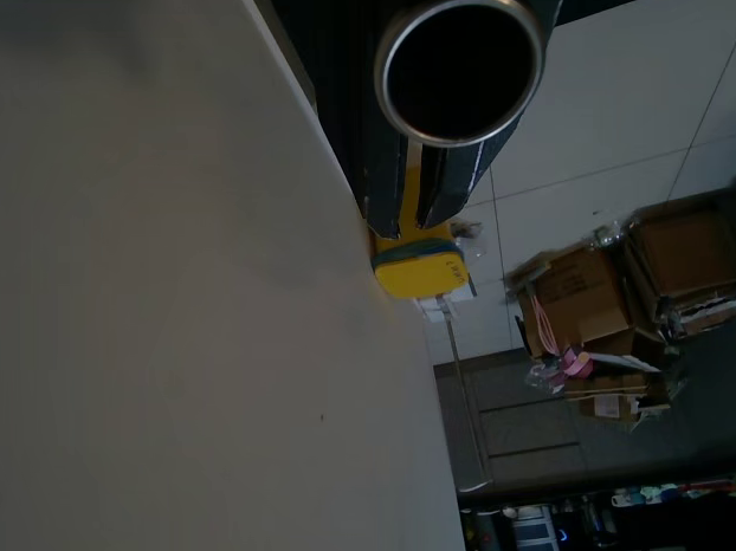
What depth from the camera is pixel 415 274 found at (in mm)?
1122

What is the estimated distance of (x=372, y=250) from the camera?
1166 millimetres

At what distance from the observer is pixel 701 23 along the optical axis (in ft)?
3.001

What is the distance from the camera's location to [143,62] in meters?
0.446

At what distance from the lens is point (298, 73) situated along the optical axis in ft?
2.899

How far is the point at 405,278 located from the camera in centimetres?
113.1

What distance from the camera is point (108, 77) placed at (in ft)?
1.287

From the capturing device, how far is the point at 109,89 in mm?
390
